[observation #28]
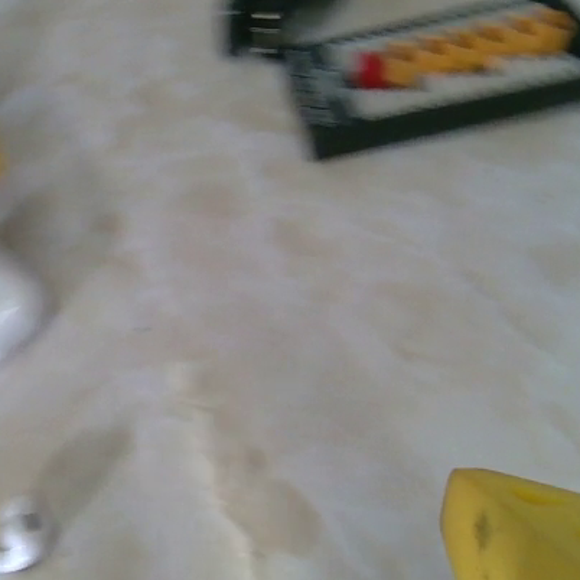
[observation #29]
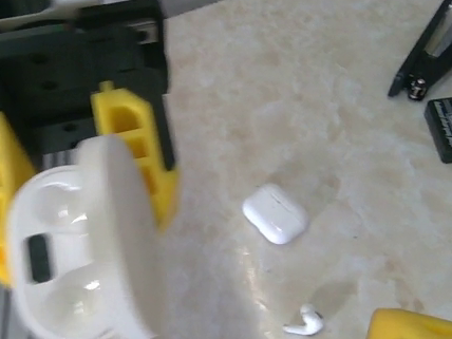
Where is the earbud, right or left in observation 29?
Right

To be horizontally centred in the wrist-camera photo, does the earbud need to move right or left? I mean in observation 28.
Right

